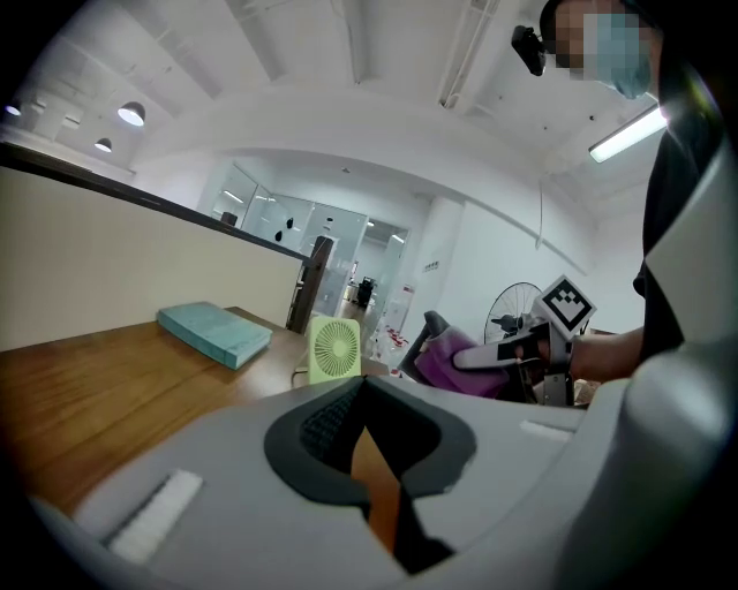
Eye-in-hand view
Given 3 m, is pixel 360,154 nearer the camera than that?
=> Yes
Using depth, how far is pixel 413,214 from pixel 526,250 (metres)?
=> 2.26 m
From this vantage point, how far off is pixel 526,250 (metres)?
=> 1.54 m
From the camera, how far is pixel 442,356 (metres)?
=> 0.21 m
